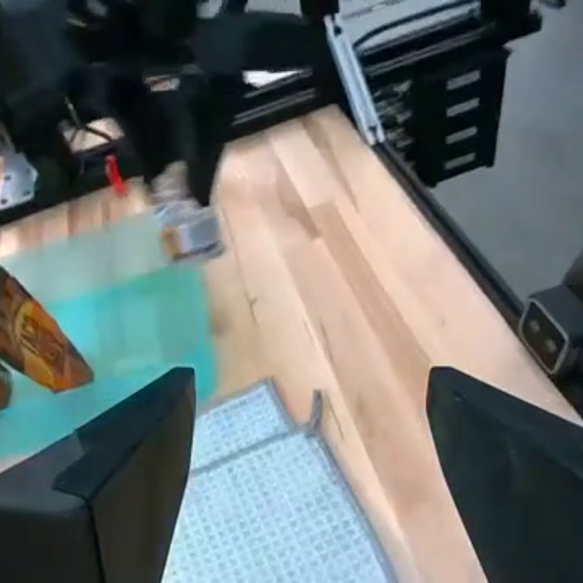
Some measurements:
Prompt: How far is the teal tray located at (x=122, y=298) laterally from where the fingertips are?
[a] left by 15.5 cm
[b] right by 15.5 cm
Response: [a]

Prompt: The shiny orange-brown packet located at (x=21, y=334) within 63 cm of the fingers' ends?
[a] Yes
[b] No
Response: [a]

Prompt: From the tips of the fingers, how far forward along the approach axis is the teal tray?
[a] 28.3 cm
[b] 55.5 cm
[c] 77.7 cm
[d] 39.6 cm
Response: [d]

